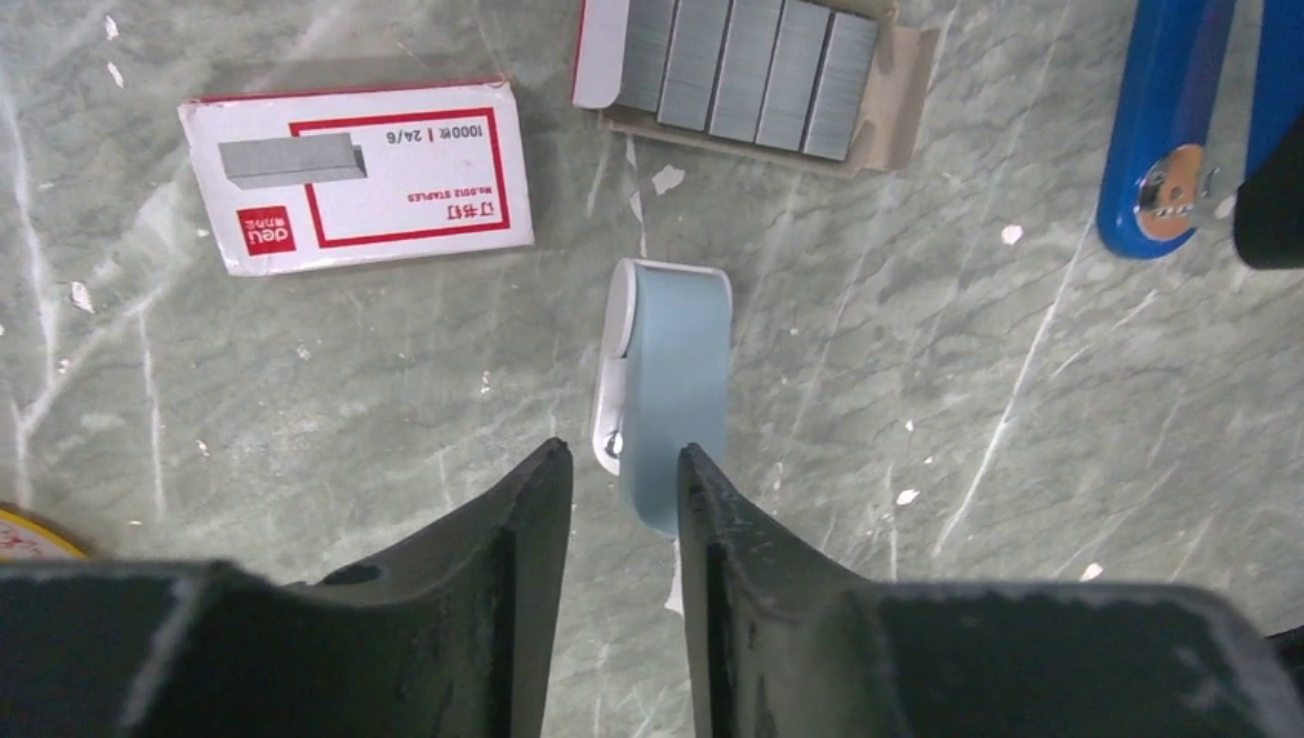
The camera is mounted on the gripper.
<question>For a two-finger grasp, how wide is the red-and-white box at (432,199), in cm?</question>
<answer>3.7 centimeters</answer>
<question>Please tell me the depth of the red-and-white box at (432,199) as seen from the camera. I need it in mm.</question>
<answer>151 millimeters</answer>
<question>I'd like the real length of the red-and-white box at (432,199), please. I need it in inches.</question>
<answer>2.7 inches</answer>
